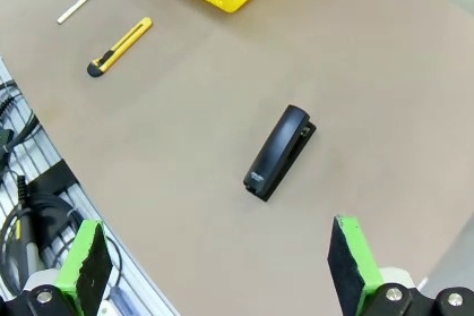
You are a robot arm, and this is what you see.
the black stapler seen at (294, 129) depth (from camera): 19.0in
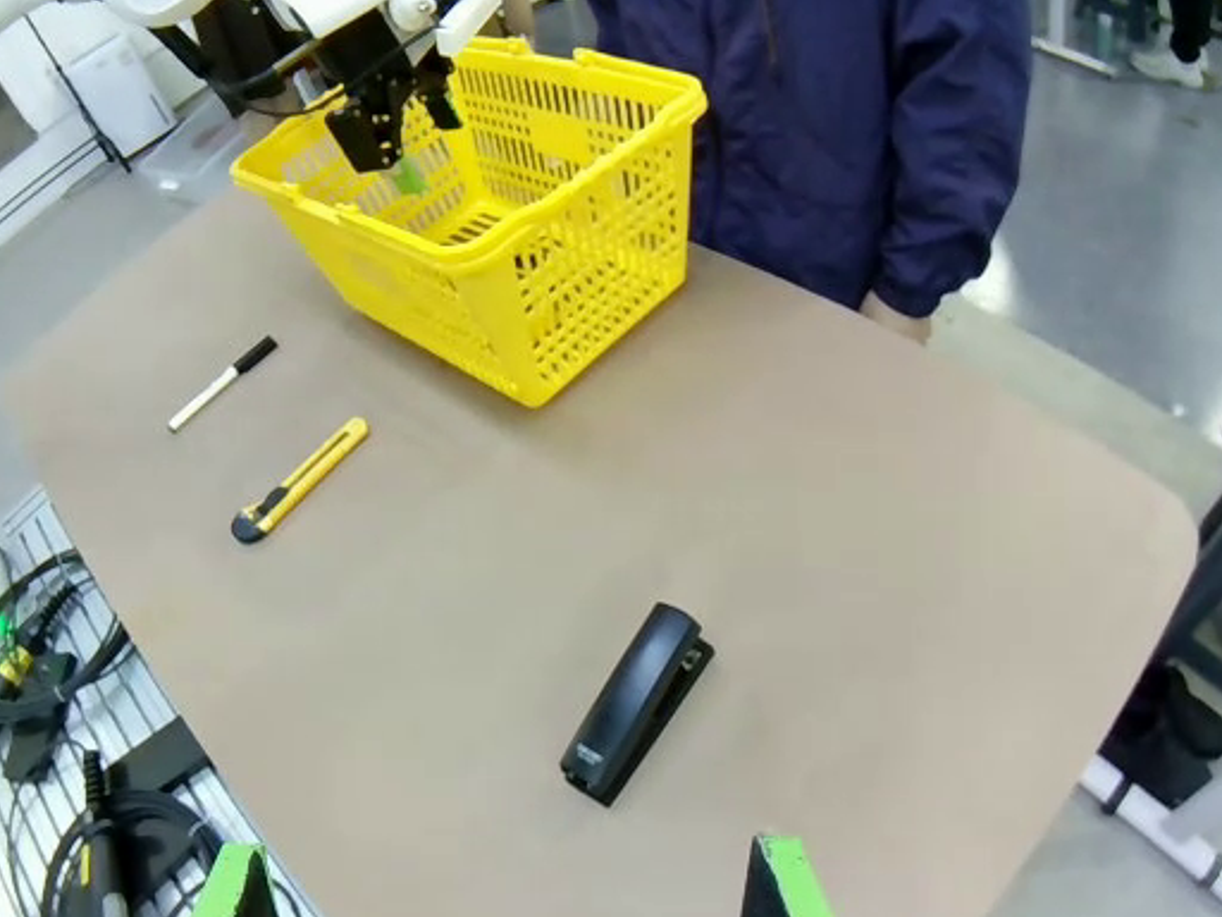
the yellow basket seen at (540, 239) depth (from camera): 21.1in
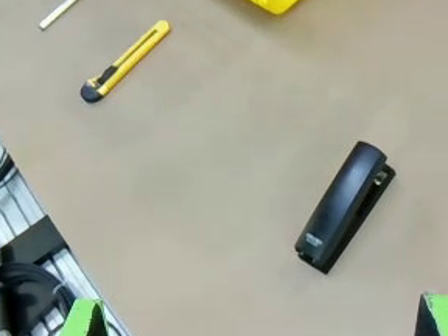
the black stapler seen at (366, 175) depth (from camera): 19.0in
